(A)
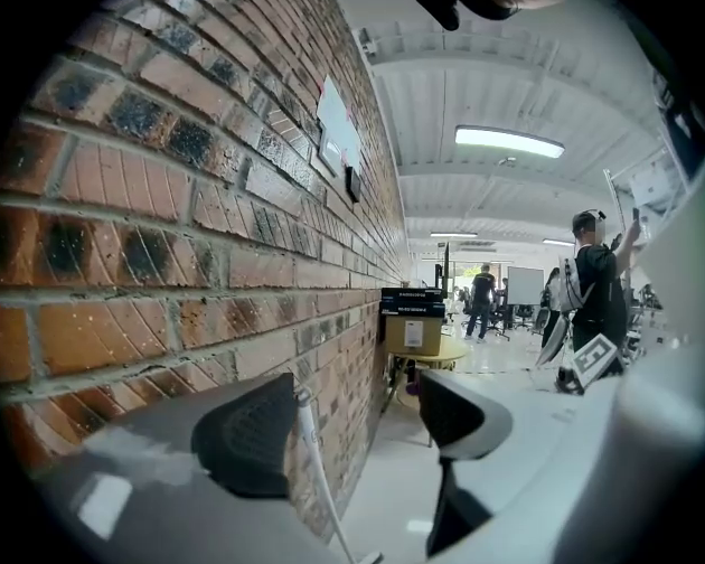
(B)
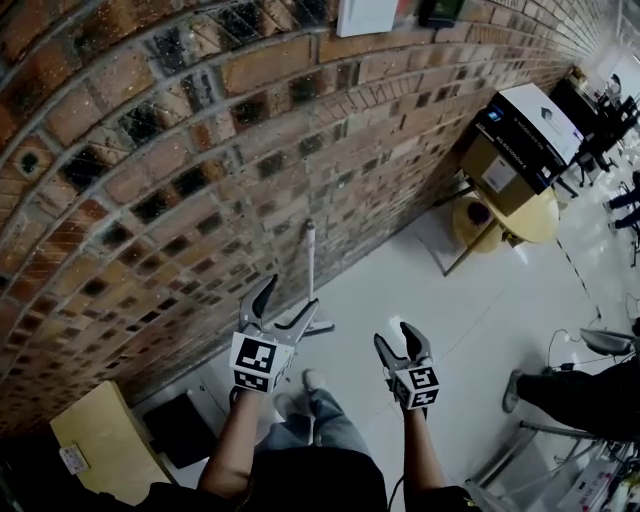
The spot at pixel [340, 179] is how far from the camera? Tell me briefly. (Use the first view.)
Maybe 421 mm.
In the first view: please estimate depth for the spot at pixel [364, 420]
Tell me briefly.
Maybe 713 mm.
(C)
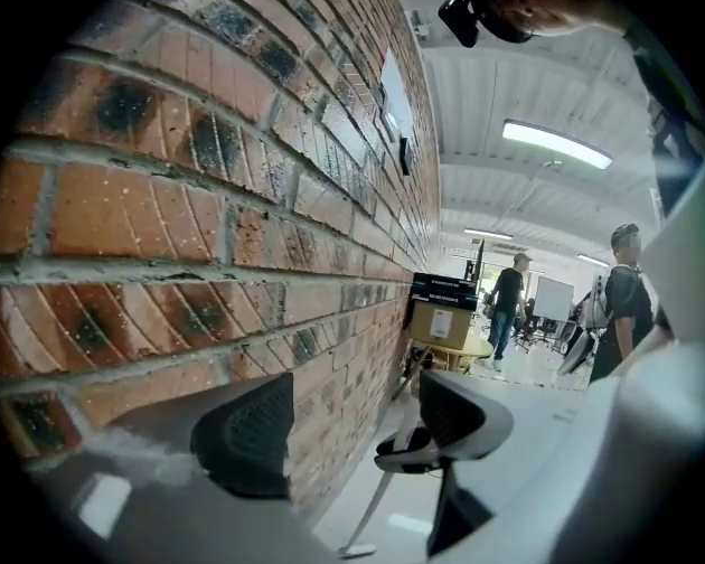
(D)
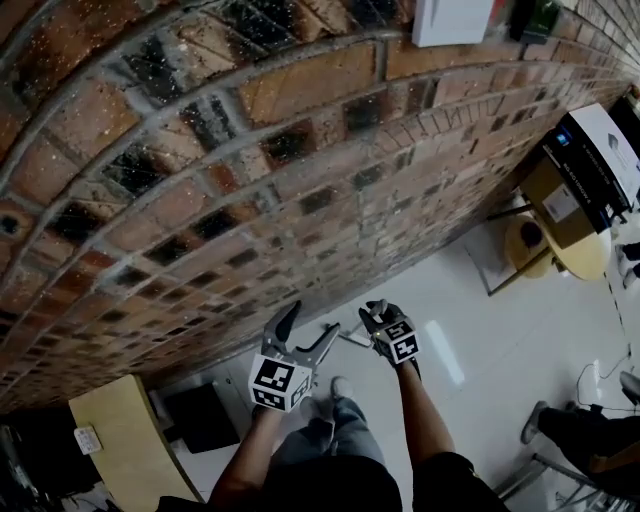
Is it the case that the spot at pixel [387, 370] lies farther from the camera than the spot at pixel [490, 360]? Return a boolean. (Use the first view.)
False
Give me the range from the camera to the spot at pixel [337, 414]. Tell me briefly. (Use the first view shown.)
I'd say 425 mm.
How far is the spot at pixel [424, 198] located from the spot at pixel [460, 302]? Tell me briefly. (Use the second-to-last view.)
About 633 mm apart.
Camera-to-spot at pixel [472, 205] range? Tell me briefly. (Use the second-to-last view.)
The spot at pixel [472, 205] sits about 2807 mm away.
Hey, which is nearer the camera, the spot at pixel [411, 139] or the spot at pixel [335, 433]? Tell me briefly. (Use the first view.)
The spot at pixel [335, 433] is closer to the camera.
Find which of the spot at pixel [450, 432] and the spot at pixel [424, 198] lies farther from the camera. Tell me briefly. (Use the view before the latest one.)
The spot at pixel [424, 198], I'd say.
